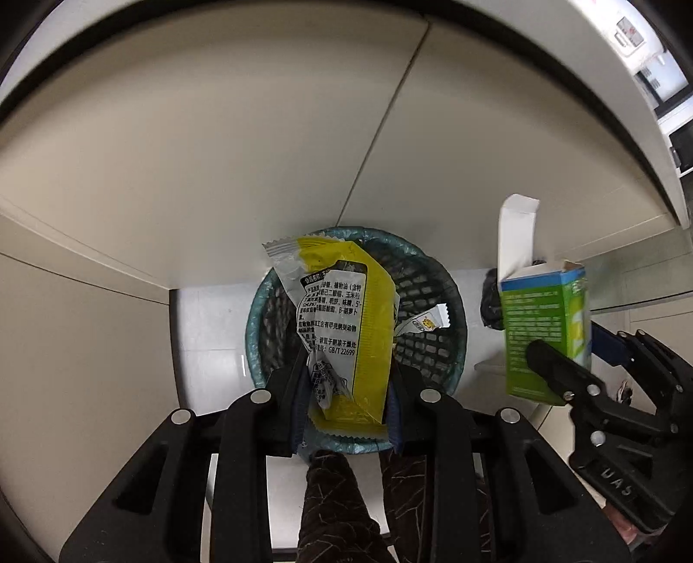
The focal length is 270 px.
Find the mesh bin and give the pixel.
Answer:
(433, 328)

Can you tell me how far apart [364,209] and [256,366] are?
0.703 ft

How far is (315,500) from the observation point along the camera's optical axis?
452mm

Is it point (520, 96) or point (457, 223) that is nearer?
point (520, 96)

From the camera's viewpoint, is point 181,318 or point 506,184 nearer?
point 506,184

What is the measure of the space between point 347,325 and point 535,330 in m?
0.106

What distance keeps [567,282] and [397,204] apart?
0.225 metres

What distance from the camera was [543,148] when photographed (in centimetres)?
16.9

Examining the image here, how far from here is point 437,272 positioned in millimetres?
341

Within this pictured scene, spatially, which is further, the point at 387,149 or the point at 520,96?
the point at 387,149

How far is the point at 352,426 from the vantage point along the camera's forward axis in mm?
87

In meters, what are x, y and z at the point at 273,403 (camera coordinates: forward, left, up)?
(0.071, 0.021, -0.035)

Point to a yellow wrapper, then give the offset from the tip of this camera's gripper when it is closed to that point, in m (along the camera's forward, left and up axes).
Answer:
(359,320), offset (-0.044, -0.005, 0.023)

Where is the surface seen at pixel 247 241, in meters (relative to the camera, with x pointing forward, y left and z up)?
(0.367, 0.142, 0.063)

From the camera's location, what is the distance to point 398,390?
0.258 ft

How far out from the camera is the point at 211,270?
518 millimetres

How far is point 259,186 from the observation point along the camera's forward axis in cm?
22.7

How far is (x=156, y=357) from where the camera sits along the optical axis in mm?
526

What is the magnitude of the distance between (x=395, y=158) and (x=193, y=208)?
20.9cm
